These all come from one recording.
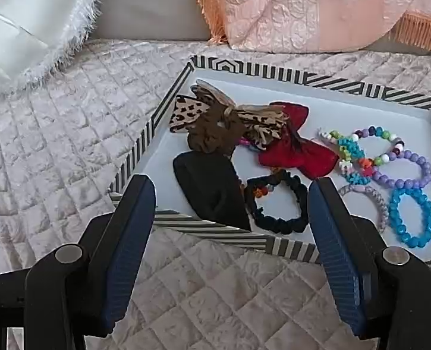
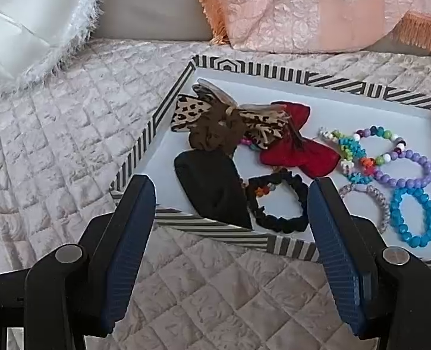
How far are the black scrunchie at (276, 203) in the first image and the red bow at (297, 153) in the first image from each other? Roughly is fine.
Looks like 2 inches.
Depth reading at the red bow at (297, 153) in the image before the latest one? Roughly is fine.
I'd say 14 inches.
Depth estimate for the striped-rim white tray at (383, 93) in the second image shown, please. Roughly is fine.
Looks like 16 inches.
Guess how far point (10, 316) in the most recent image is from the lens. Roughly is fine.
3 inches from the camera.
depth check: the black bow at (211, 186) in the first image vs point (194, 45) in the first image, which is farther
Point (194, 45) in the first image is further.
